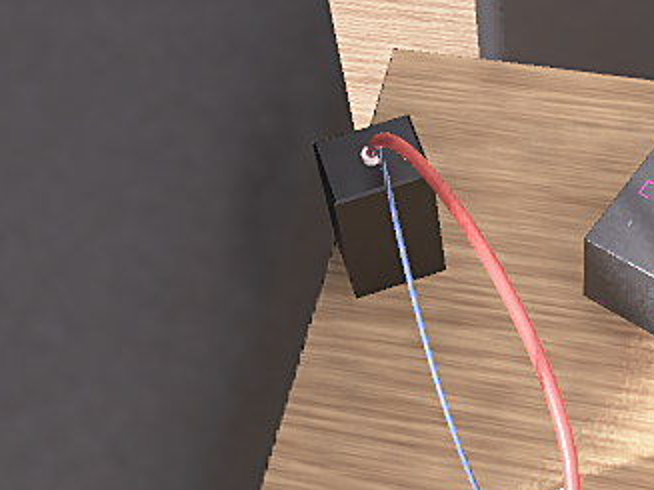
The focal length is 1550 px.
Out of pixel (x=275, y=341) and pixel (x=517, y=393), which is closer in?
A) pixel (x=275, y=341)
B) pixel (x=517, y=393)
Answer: B
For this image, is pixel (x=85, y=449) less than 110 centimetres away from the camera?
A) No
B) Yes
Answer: B
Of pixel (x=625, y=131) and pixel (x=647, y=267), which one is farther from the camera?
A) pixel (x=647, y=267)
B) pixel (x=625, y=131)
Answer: B
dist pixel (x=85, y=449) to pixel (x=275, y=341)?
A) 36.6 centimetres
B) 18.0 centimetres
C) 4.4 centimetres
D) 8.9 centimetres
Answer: A
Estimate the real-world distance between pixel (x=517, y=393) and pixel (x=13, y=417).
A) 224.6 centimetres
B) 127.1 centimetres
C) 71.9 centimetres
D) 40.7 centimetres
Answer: D
